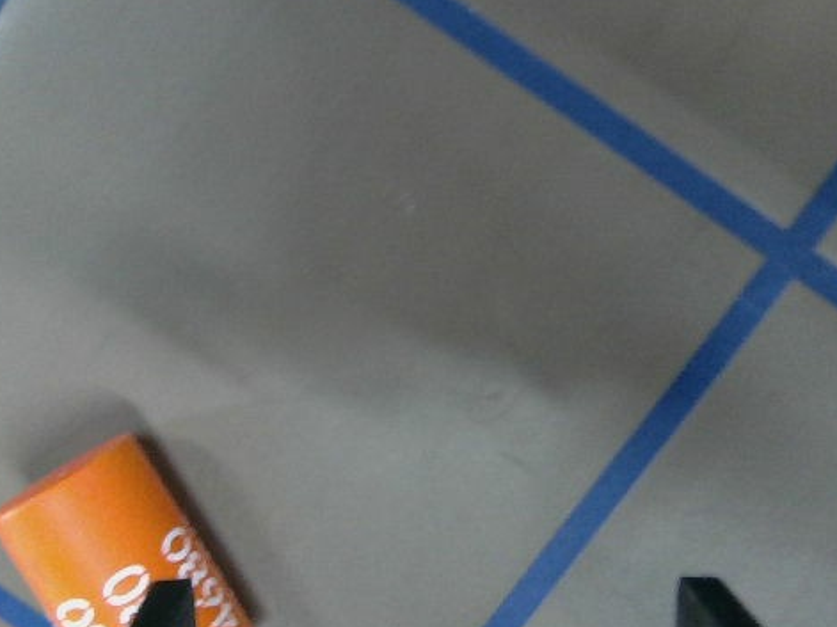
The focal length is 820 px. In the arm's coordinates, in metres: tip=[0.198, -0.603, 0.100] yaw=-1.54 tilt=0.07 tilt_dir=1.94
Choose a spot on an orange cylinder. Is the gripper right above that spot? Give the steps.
Orange cylinder: pixel (100, 531)
Spot straight below the gripper: (437, 442)
Gap right in the image ≈ -0.093 m
Gap up in the image ≈ -0.015 m
Image right, in the arm's axes = (cos(yaw), sin(yaw)) = (cos(-1.54), sin(-1.54)) = (0.031, -1.000)
Image up, in the arm's axes = (-sin(yaw), cos(yaw)) = (1.000, 0.031)
Move = gap right × image right + gap up × image up = -0.093 × (0.031, -1.000) + (-0.015) × (1.000, 0.031) = (-0.018, 0.093) m
Goal = tip + move = (0.198, -0.603) + (-0.018, 0.093) = (0.180, -0.510) m
Distance to move = √((-0.018)² + 0.093²) = 0.095 m
Lined up (within 0.02 m)? 0.095 ≥ 0.02, so no
